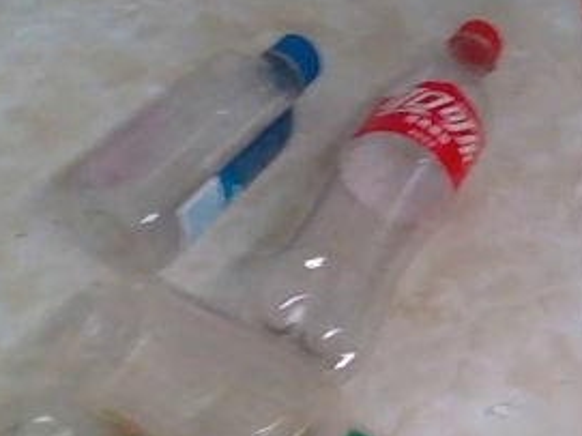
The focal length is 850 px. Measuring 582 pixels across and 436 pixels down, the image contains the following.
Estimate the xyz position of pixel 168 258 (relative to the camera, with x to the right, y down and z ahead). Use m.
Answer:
(-0.058, 0.020, 0.417)

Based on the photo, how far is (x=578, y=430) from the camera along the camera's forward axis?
1.231 ft

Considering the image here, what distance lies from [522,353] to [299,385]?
12.8cm

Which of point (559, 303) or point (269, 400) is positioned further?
point (559, 303)

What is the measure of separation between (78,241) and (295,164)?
0.123 meters

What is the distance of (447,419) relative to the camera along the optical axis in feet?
1.245

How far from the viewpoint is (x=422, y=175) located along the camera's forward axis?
1.321 feet

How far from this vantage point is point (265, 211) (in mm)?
456

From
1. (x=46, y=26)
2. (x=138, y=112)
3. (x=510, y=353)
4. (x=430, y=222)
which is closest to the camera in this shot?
(x=510, y=353)

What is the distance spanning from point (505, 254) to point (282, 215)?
12.0 centimetres

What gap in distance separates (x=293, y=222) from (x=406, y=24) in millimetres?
183

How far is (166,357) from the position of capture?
37.0cm

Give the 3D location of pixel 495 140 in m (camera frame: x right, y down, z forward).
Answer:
(0.120, -0.045, 0.493)

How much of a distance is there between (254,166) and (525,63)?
0.207 metres

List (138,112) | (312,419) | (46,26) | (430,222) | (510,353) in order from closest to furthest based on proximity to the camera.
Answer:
(312,419), (510,353), (430,222), (138,112), (46,26)

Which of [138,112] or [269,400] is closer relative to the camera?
[269,400]

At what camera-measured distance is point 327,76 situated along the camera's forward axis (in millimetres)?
523

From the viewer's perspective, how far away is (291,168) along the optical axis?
1.560 ft

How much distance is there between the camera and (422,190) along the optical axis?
0.406 meters

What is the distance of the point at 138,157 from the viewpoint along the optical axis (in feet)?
1.363

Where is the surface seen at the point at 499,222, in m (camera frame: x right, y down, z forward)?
(0.114, 0.002, 0.454)

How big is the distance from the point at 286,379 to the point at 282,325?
0.064m

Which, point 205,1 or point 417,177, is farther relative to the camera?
point 205,1
